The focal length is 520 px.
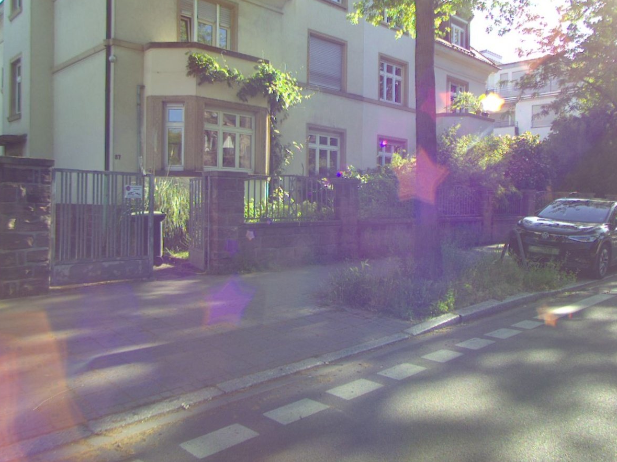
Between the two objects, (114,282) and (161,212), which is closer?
(114,282)

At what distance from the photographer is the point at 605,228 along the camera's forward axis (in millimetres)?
10839

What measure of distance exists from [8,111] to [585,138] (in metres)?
25.8

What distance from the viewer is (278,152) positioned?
16593 millimetres

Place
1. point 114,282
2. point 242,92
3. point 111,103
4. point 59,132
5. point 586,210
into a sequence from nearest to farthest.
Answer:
point 114,282 → point 586,210 → point 111,103 → point 242,92 → point 59,132

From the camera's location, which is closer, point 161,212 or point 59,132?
point 161,212

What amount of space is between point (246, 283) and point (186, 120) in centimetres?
633

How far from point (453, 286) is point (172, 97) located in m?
8.73

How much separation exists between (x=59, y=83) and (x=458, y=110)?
53.1 feet

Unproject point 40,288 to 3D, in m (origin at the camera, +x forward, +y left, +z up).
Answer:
(7.06, 3.69, -0.77)

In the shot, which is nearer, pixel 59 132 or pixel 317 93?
pixel 59 132

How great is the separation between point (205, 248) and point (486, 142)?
15995mm

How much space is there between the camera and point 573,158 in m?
27.0

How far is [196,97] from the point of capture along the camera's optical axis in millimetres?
13020

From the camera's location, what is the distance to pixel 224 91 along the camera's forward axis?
13.6m

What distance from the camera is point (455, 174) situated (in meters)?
14.7

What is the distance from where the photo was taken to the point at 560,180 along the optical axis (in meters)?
28.3

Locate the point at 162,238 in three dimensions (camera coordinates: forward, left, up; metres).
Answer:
(11.76, 3.35, -0.15)

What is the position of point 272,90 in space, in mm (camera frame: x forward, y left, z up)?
(14404, 1009, 3804)

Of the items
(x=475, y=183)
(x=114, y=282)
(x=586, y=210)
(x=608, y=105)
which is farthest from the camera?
(x=608, y=105)

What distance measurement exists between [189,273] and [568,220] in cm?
795

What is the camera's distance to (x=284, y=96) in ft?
49.7

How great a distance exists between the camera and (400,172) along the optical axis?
1301 cm
